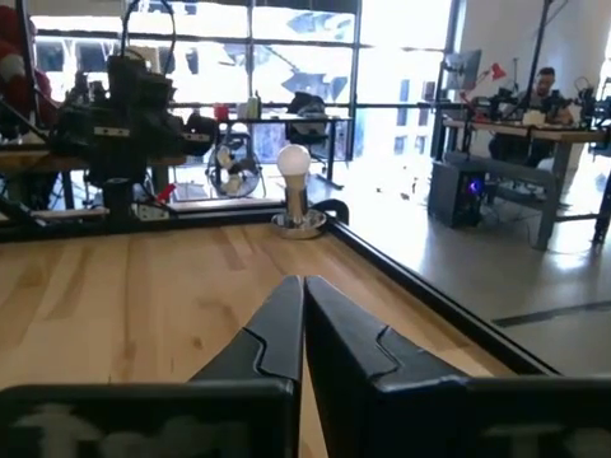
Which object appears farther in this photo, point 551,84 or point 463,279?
point 551,84

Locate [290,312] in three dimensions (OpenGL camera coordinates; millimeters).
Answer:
(-3, -16, -81)

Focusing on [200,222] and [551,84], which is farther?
[551,84]

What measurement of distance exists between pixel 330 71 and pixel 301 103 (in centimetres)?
47.6

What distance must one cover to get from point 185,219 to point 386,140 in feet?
14.39

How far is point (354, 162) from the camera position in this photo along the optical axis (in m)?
4.94

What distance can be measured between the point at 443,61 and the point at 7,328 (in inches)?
172.30

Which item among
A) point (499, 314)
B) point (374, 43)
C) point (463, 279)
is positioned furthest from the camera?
point (374, 43)

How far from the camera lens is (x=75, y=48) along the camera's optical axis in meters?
3.44

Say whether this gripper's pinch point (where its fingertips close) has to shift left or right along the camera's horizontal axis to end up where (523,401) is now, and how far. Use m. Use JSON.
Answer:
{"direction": "right", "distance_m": 0.018}

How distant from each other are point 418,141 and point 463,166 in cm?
136.7

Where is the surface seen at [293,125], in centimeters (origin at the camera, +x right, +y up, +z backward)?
(-14.8, 119.2, -474.8)

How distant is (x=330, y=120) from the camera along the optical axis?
187.28 inches

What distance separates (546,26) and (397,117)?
1.59 metres

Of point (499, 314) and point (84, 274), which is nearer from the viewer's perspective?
point (84, 274)

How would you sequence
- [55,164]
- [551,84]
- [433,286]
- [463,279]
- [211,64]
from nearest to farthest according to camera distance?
[433,286], [55,164], [463,279], [551,84], [211,64]

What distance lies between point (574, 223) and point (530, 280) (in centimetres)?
152.6

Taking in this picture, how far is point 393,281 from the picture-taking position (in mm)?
572

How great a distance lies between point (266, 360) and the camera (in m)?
0.06

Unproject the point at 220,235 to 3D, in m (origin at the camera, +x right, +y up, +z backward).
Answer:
(-0.150, -0.012, -0.718)

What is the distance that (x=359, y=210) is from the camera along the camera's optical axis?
4036mm

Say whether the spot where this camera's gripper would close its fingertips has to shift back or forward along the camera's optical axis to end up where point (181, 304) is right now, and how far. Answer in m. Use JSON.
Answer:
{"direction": "forward", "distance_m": 0.376}

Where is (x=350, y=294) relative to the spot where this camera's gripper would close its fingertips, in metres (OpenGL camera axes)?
(0.055, -0.065, -0.423)

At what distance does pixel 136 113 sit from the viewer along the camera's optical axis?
1.778 ft

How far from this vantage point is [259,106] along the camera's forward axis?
14.217 feet

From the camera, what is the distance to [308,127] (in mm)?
4787

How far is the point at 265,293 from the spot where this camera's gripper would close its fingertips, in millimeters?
424
